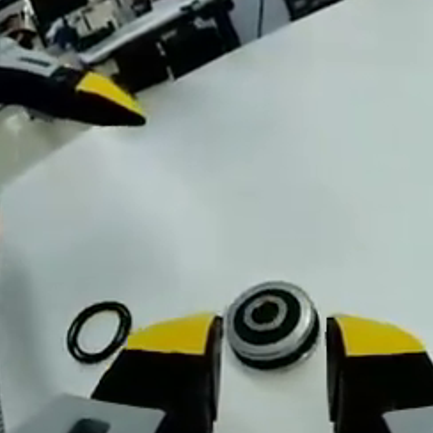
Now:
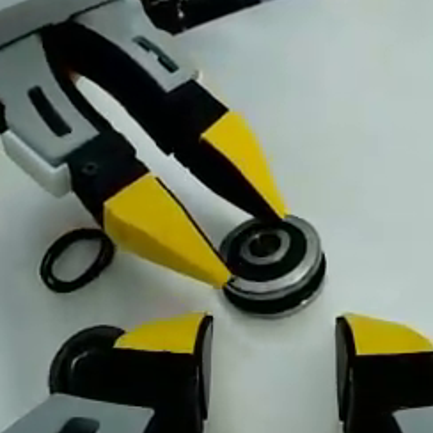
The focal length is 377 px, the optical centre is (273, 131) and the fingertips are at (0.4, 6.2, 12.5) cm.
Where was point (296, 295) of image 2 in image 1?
[296, 352]
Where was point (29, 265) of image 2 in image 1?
[55, 338]
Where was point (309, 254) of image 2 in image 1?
[304, 316]
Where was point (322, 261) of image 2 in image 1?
[316, 318]
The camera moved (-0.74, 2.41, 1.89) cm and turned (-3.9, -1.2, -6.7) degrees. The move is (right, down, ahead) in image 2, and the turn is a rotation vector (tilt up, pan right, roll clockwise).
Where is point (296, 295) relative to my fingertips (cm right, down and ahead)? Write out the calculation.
Match in image 1: (296, 352)
Lens distortion: too large to triangulate
Estimated depth ≈ 12.9 cm
Right of the camera ≈ 0.8 cm
Down from the camera ≈ 6.0 cm
From the fingertips = (right, down, depth) − fingertips = (0.8, 6.0, 12.9) − (0.4, 6.2, 12.5) = (0.4, -0.2, 0.4) cm
Would the fingertips close on that exact spot? yes
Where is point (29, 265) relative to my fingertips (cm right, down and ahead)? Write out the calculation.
Match in image 1: (55, 338)
Lens distortion: too large to triangulate
Estimated depth ≈ 17.9 cm
Right of the camera ≈ -14.4 cm
Down from the camera ≈ 7.9 cm
From the fingertips = (right, down, depth) − fingertips = (-14.4, 7.9, 17.9) − (0.4, 6.2, 12.5) = (-14.8, 1.7, 5.4) cm
Would the fingertips close on that exact spot? no
